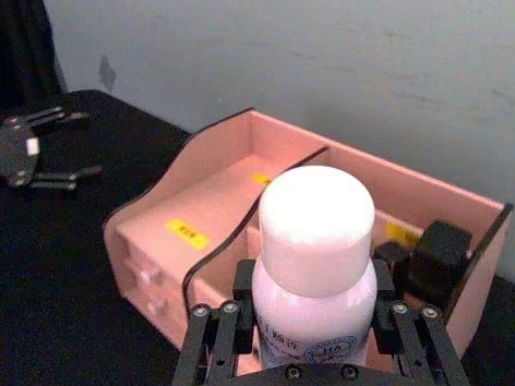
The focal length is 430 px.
Check whether the width of the lid at [318, 210] is under 2 inches. Answer in JSON.
Answer:
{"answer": true}
Compute the depth of the bottle at [314, 279] in camera coordinates. [inches] No need to be exact. Answer in JSON.
Answer:
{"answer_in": 5}
